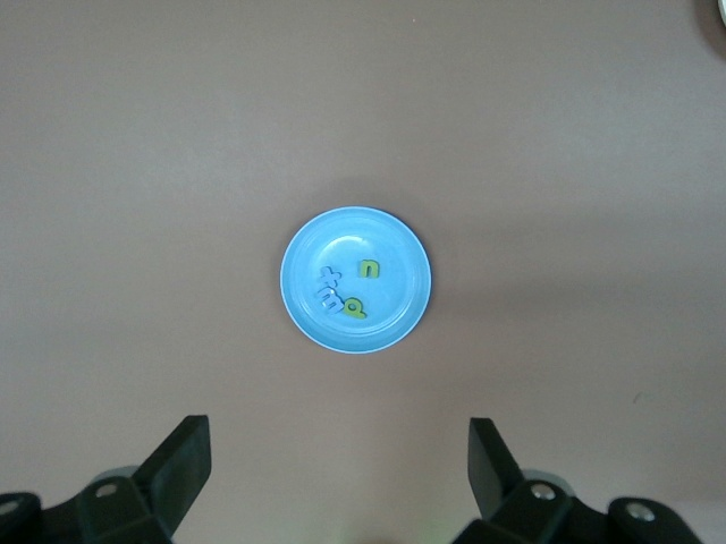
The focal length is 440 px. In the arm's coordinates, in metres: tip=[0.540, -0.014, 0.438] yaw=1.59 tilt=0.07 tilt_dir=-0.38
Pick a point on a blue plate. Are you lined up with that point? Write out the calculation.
Blue plate: pixel (356, 271)
Going straight down, the gripper lands at: (368, 272)
Offset right in the picture: about -0.016 m
Offset up in the picture: about 0.001 m
Picture right, in the arm's axes = (cos(yaw), sin(yaw)) = (cos(1.59), sin(1.59)) = (-0.019, 1.000)
Picture up, in the arm's axes = (-sin(yaw), cos(yaw)) = (-1.000, -0.019)
Move = offset right * picture right + offset up * picture up = -0.016 * (-0.019, 1.000) + 0.001 * (-1.000, -0.019) = (-0.001, -0.016) m
Target = tip + move = (0.540, -0.014) + (-0.001, -0.016) = (0.539, -0.030) m
Distance to move = sqrt((-0.001)^2 + (-0.016)^2) = 0.016 m
Lined up (within 0.02 m)? 0.016 < 0.02, so yes
